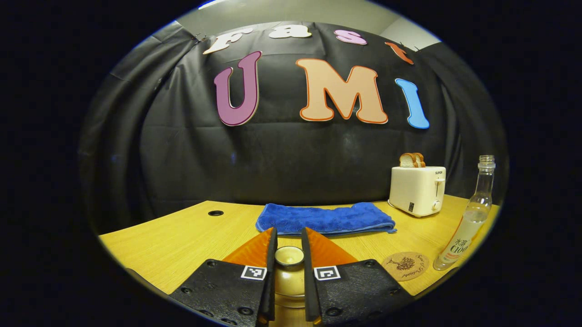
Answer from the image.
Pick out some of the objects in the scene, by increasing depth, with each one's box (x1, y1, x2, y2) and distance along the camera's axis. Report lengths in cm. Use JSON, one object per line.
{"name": "blue towel", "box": [256, 203, 396, 235], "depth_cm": 30.2}
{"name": "bread slice", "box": [399, 153, 419, 168], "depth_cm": 37.2}
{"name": "orange letter M", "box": [296, 59, 388, 124], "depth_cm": 43.4}
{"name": "purple letter U", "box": [214, 51, 261, 126], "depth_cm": 48.1}

